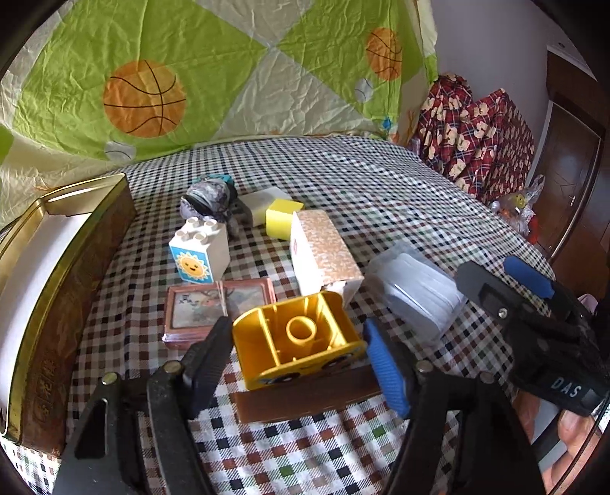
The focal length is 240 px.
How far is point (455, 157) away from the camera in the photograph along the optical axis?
24.26 inches

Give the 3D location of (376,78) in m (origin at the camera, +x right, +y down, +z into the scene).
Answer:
(0.196, -0.456, 0.427)

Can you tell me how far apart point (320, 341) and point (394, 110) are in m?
0.65

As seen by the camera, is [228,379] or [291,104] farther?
[291,104]

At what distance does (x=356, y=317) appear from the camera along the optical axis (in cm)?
15.6

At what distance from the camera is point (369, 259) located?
0.20m

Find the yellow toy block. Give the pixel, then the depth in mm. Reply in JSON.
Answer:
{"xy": [299, 339], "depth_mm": 103}

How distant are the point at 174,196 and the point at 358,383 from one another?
0.938 ft

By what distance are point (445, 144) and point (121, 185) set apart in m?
0.84

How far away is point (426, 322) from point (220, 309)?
135mm

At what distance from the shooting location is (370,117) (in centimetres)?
50.3

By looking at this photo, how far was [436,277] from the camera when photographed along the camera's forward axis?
16.3 centimetres

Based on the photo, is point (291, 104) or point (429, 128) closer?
point (291, 104)

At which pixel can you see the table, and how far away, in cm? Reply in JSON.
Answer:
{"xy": [381, 183], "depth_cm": 34.0}

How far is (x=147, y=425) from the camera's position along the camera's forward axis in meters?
0.08

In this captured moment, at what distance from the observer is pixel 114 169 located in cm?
33.2

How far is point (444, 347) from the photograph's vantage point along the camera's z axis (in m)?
0.14

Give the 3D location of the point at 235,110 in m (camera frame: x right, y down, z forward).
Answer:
(-0.120, -0.287, 0.369)

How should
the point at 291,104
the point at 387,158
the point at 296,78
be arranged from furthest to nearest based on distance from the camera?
the point at 387,158 → the point at 291,104 → the point at 296,78
